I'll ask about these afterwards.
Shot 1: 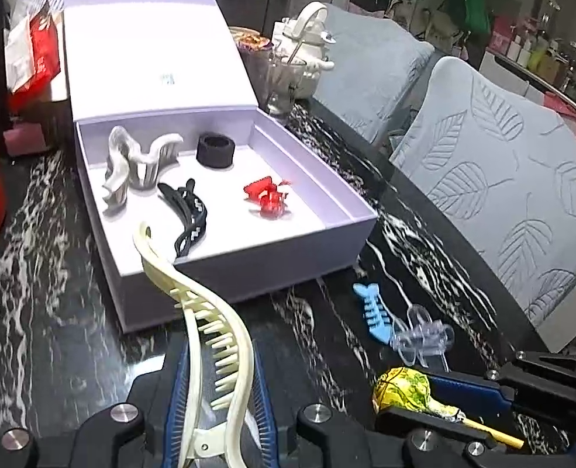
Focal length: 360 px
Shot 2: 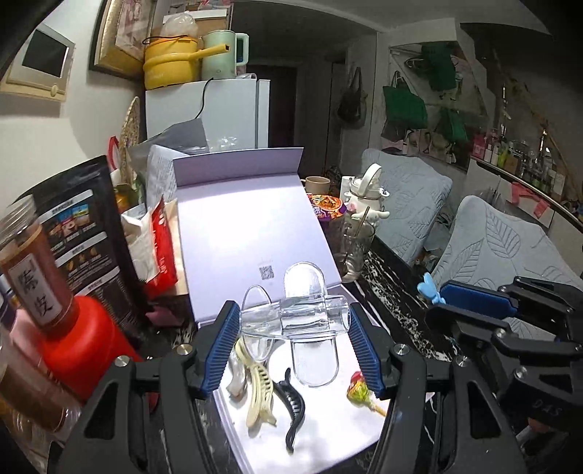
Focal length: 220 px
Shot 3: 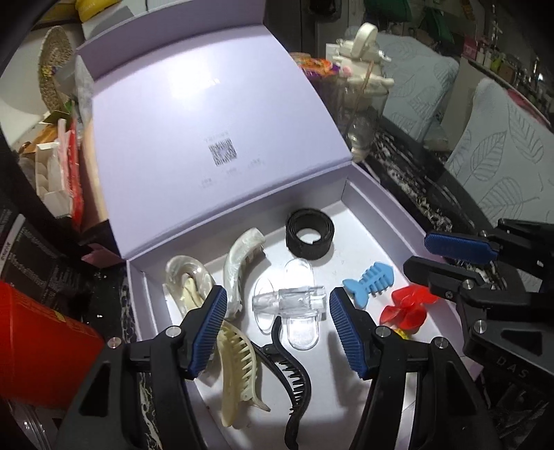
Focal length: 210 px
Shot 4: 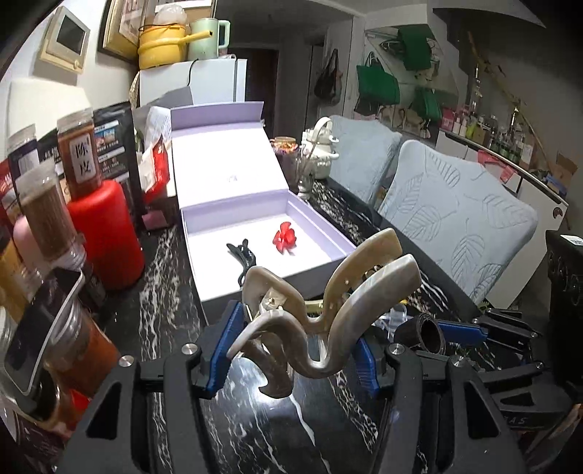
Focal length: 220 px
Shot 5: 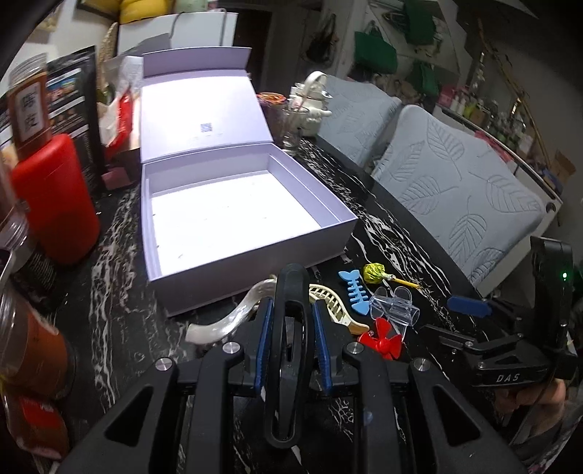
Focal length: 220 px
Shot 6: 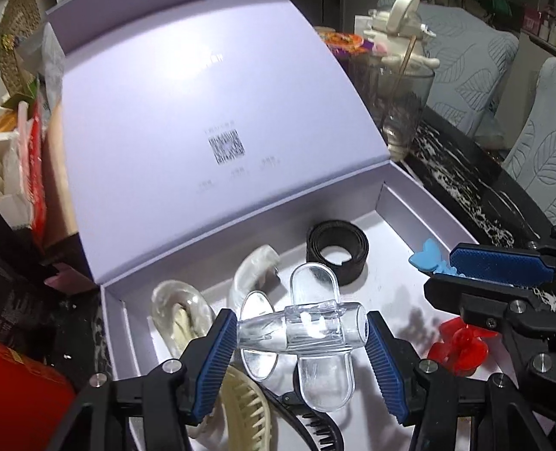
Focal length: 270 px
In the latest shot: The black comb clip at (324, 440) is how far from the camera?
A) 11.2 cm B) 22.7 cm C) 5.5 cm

A

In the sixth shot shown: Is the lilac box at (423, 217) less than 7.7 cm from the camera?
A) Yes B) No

B

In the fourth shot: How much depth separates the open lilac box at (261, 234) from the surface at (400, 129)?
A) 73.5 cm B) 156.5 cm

B

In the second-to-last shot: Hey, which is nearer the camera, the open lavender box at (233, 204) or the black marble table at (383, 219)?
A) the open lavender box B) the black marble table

A

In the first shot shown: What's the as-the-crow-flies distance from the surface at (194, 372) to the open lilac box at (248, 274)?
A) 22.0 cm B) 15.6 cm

B

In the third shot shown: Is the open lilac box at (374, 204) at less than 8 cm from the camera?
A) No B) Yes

A

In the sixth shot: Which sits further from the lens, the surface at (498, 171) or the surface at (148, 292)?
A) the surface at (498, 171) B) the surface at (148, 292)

A

